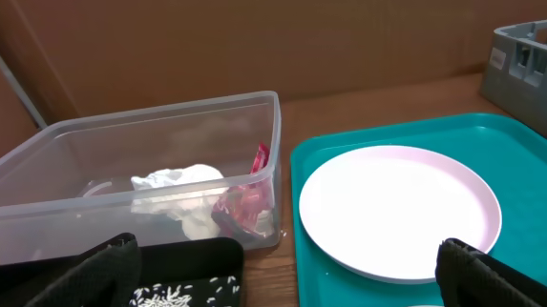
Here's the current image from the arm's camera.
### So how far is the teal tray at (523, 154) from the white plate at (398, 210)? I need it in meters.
0.181

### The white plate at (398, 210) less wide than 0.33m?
yes

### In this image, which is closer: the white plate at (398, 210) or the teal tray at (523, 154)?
white plate

